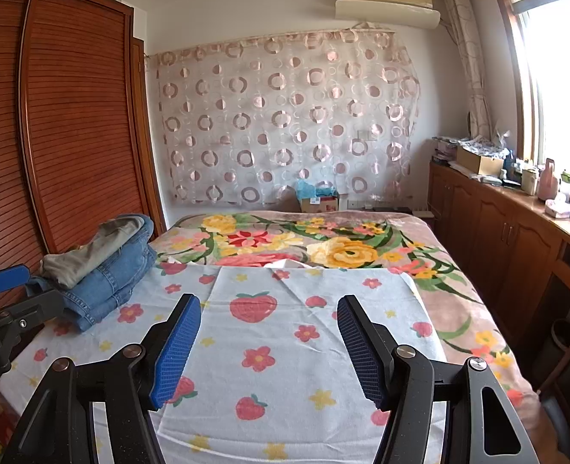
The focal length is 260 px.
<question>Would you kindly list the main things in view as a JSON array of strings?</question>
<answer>["slatted wooden doors", "folded denim", "floral tablecloth", "floral blanket", "patterned curtain", "cabinets", "cardboard box", "window", "gripper fingers"]</answer>
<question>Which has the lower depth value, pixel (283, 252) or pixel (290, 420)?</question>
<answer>Pixel (290, 420) is in front.</answer>
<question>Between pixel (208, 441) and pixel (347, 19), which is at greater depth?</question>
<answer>Probably pixel (347, 19).</answer>
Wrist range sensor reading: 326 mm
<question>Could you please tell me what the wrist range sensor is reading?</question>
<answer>The wrist range sensor is reading 326 mm.</answer>
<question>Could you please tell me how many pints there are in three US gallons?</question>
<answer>24 US pints</answer>
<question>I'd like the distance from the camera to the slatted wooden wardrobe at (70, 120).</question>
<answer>811 millimeters, roughly.</answer>
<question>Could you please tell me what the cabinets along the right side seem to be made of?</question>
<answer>Brown wood</answer>
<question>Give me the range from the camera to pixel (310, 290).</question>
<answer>Approximately 533 millimeters.</answer>
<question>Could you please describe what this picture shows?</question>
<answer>A robot gripper's black fingers reach over a surface covered with flowery cloths in a room with a patterned curtain, slatted wooden doors and a row of cabinets.</answer>
